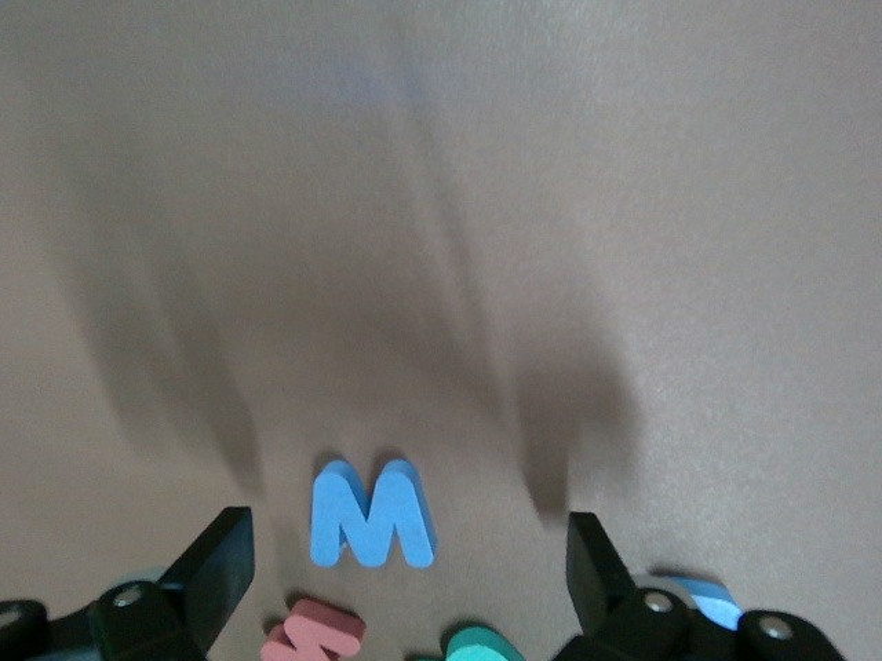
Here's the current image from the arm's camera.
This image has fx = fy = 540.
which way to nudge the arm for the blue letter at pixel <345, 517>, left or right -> left
